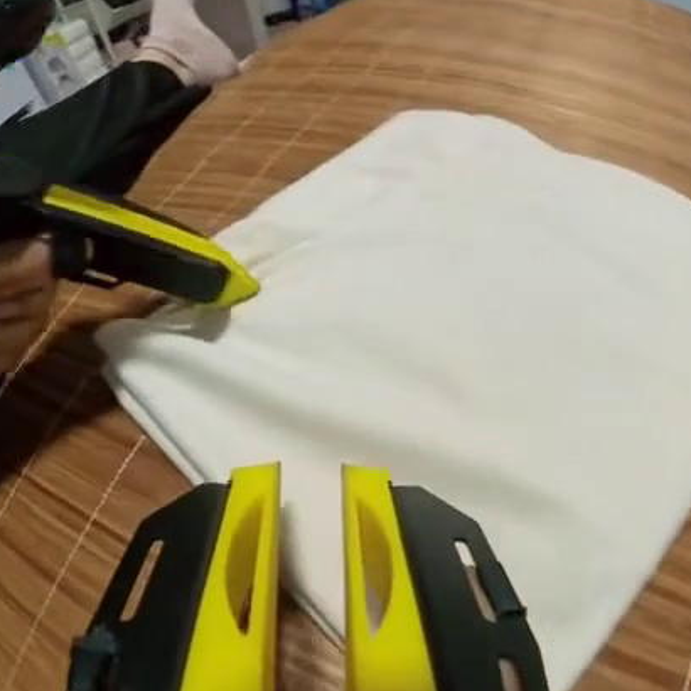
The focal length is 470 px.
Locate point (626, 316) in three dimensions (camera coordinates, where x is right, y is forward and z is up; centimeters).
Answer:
(18.9, 29.5, 3.0)

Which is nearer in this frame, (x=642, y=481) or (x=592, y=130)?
(x=642, y=481)

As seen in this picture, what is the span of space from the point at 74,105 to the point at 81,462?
472mm

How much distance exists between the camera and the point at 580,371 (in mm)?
271

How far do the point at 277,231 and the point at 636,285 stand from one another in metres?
0.270

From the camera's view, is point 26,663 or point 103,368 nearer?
point 26,663

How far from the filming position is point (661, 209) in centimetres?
36.8

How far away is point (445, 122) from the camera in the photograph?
0.452m

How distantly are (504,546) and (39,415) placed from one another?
0.358 m

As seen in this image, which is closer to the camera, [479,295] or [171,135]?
[479,295]

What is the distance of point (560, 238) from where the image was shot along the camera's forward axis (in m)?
0.343

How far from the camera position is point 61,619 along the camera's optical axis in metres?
0.231

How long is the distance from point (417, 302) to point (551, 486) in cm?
14.5

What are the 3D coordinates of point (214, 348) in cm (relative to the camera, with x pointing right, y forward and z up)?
(-8.7, 31.2, 0.1)

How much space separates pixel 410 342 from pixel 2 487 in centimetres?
32.6

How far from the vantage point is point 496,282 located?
0.319m

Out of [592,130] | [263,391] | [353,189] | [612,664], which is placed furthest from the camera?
[592,130]

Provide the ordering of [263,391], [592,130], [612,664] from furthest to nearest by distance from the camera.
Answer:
[592,130]
[263,391]
[612,664]

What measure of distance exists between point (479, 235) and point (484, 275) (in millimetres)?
44

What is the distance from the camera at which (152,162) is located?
564 mm

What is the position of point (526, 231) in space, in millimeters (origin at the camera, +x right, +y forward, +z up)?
(135, 349, 91)

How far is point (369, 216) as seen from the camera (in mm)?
377

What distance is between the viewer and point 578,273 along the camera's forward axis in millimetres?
319
